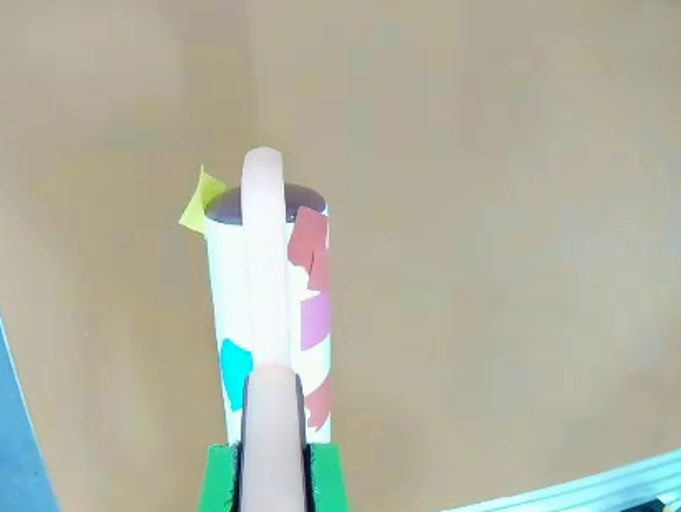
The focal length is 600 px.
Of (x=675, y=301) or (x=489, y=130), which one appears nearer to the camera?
(x=489, y=130)

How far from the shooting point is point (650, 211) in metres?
0.472

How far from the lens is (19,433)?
4.195ft

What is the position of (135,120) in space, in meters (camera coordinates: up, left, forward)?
(0.088, 0.128, 0.362)

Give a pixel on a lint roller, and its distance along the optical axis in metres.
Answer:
[268, 295], 0.154 metres

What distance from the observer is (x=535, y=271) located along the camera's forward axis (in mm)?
465

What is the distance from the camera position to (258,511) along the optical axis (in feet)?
0.372

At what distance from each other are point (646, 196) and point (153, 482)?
47.3 cm

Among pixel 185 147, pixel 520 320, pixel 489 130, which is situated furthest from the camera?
pixel 520 320

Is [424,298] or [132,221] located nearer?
[132,221]

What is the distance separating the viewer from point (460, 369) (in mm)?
477

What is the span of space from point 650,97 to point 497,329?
0.758 feet

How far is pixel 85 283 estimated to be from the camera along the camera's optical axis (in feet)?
1.263

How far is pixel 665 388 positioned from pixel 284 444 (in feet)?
1.797

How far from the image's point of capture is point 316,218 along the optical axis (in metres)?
0.173

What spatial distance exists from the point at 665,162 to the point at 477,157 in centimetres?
18.3

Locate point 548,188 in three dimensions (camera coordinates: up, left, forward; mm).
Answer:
(53, -160, 444)

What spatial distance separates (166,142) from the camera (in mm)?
371
